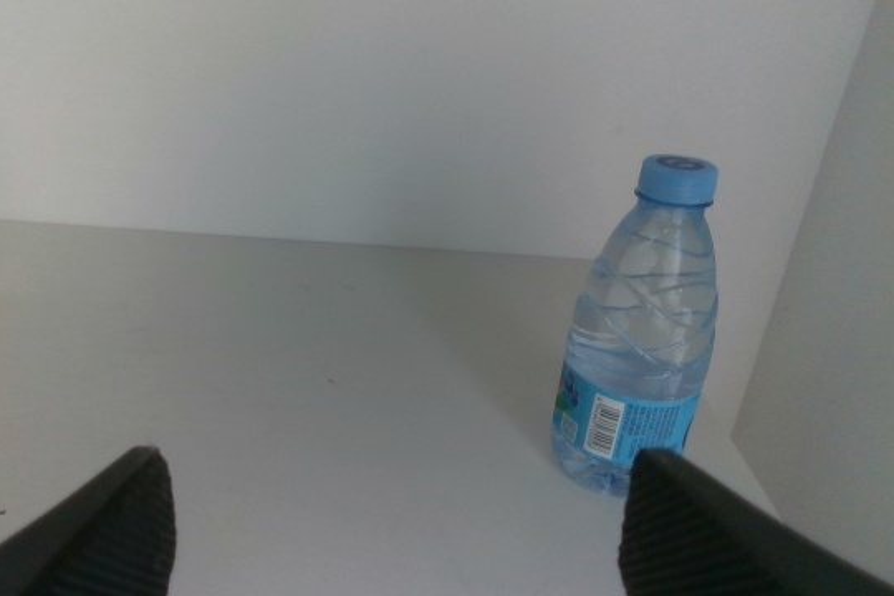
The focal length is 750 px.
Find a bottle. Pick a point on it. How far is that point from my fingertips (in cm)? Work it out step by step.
Where the fingertips would meet: at (406, 496), depth ≈ 11.9 cm
Bottle: at (646, 308), depth ≈ 33.4 cm
Forward = object depth - fingertip depth = 33.4 - 11.9 = 21.5 cm
Right of the fingertips ≈ 11.9 cm
Down from the fingertips ≈ -2.6 cm
Distance = sqrt(forward^2 + right^2 + down^2) = sqrt(21.5^2 + 11.9^2 + (-2.6)^2) = 24.7 cm
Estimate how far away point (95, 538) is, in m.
0.087
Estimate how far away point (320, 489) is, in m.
0.370
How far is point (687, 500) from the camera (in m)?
0.097
